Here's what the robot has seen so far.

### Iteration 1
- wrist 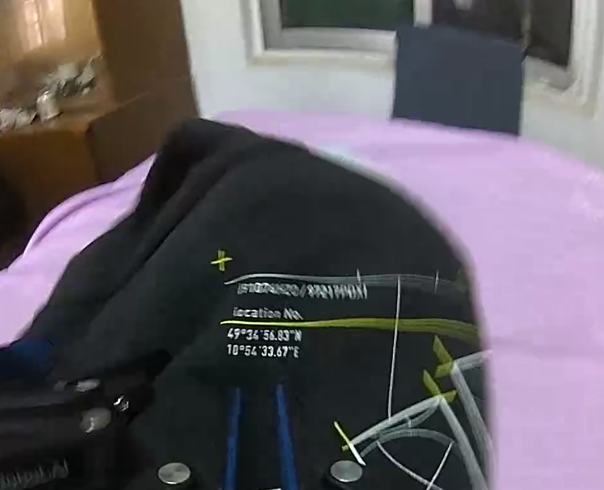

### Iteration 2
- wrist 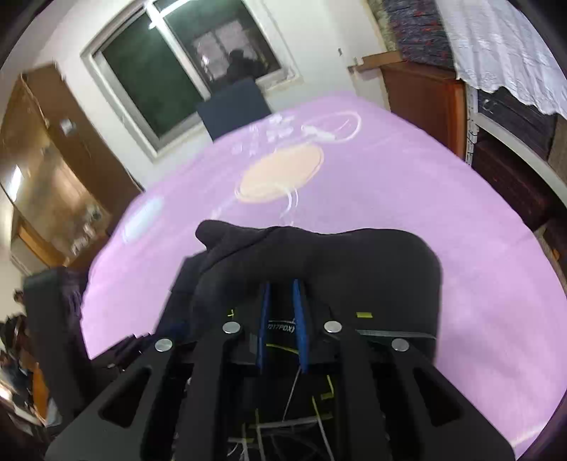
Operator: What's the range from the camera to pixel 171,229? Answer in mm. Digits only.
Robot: 388
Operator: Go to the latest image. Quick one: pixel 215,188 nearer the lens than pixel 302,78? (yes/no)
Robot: yes
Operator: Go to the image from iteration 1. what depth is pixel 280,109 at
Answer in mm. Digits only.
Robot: 1332
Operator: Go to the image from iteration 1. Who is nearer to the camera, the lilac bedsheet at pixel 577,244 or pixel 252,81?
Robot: lilac bedsheet at pixel 577,244
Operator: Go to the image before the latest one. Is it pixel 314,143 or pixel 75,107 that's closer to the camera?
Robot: pixel 314,143
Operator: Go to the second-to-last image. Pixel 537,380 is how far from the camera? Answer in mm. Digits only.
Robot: 186
